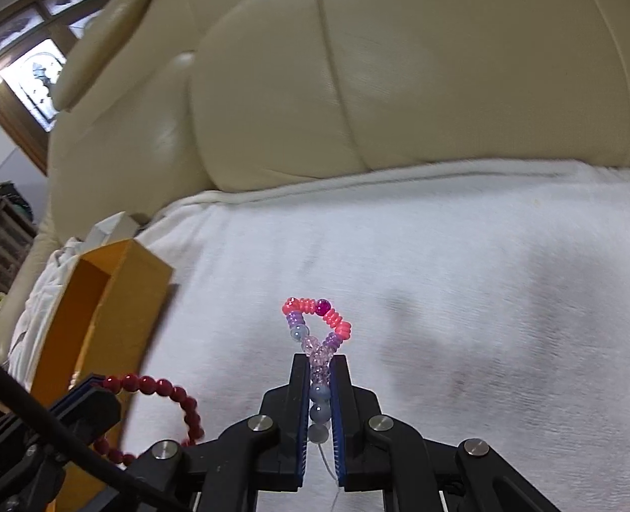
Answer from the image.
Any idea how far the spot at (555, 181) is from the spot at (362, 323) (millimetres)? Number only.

201

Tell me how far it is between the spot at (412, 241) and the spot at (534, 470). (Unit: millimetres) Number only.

171

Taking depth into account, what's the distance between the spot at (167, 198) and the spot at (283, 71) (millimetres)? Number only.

285

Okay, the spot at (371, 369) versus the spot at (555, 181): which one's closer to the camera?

spot at (371, 369)

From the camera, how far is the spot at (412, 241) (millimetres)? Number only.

217

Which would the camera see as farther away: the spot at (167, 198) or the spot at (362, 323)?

spot at (167, 198)

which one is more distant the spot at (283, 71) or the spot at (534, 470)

spot at (283, 71)

